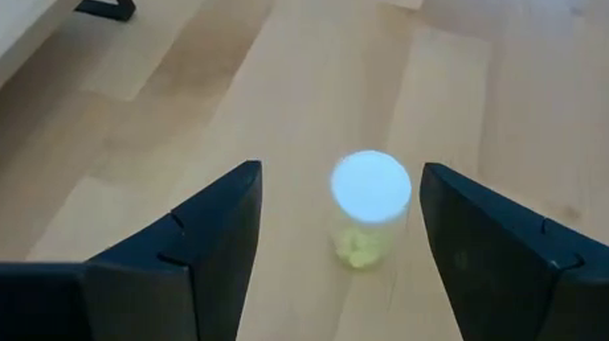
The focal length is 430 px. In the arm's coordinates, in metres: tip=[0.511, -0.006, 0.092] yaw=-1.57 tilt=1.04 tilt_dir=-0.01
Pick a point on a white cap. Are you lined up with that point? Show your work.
White cap: at (370, 180)
Going straight down, the gripper lands at: (326, 293)
Offset right in the image ≈ 0.013 m
Offset up in the image ≈ 0.018 m
Image right, in the arm's axes = (cos(yaw), sin(yaw)) = (cos(-1.57), sin(-1.57)) = (0.001, -1.000)
Image up, in the arm's axes = (-sin(yaw), cos(yaw)) = (1.000, 0.001)
Move = offset right * image right + offset up * image up = 0.013 * (0.001, -1.000) + 0.018 * (1.000, 0.001) = (0.018, -0.013) m
Goal = tip + move = (0.511, -0.006) + (0.018, -0.013) = (0.529, -0.019) m
Distance to move = sqrt(0.018^2 + (-0.013)^2) = 0.022 m
Lined up (within 0.02 m)? 0.022 >= 0.02, so no
